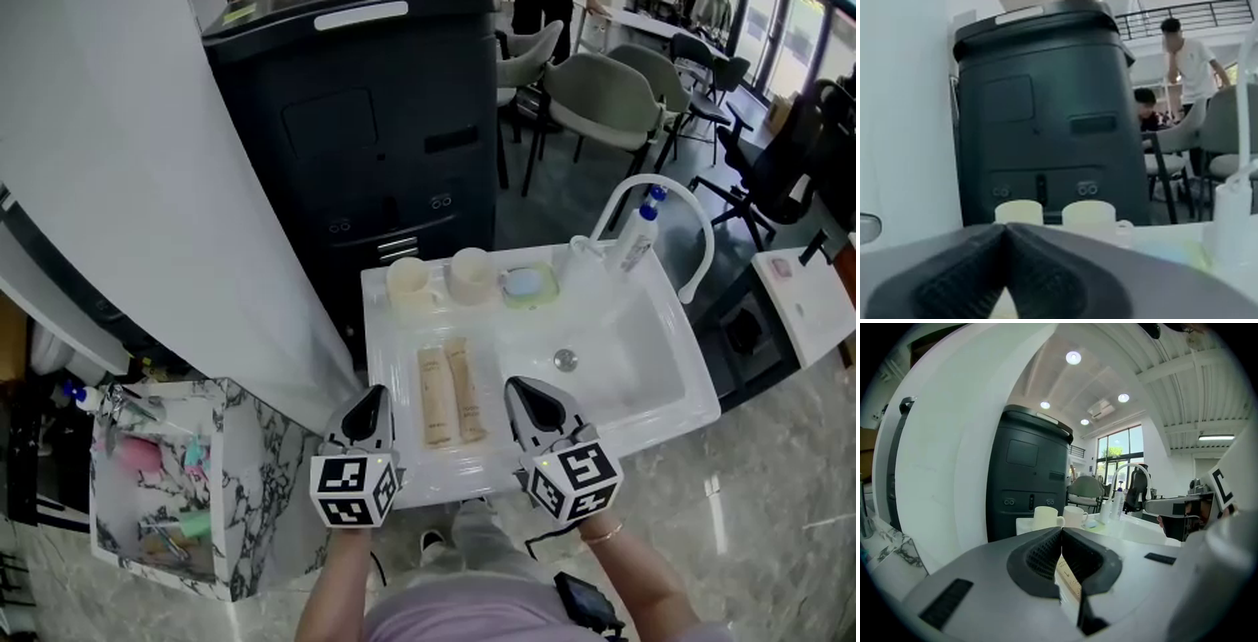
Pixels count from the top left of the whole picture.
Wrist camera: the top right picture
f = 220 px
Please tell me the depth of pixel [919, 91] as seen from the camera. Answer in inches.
Pixel [919, 91] appears at a camera distance of 16.4in.
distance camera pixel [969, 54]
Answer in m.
Seen from the camera, pixel [969, 54] lies at a depth of 0.566m.
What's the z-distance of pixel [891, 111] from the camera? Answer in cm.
The range from the camera to pixel [891, 111] is 34.7cm.
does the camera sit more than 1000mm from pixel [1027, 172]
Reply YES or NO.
NO
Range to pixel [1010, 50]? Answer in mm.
The z-distance from the camera to pixel [1010, 50] is 541mm.
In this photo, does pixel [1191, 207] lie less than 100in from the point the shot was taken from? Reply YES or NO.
YES
